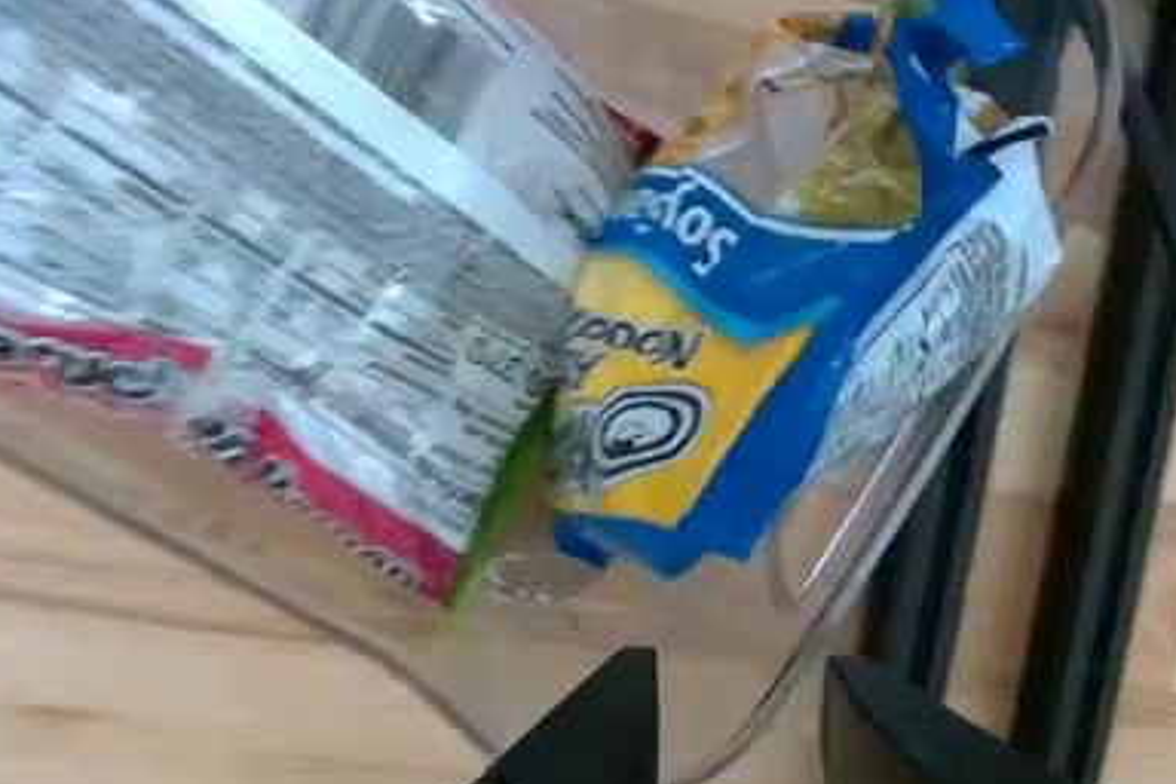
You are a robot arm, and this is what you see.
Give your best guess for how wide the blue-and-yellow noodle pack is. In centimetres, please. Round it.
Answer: 6 cm
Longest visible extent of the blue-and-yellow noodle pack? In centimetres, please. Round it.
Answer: 10 cm
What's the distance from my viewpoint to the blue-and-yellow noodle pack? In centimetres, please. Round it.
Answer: 16 cm
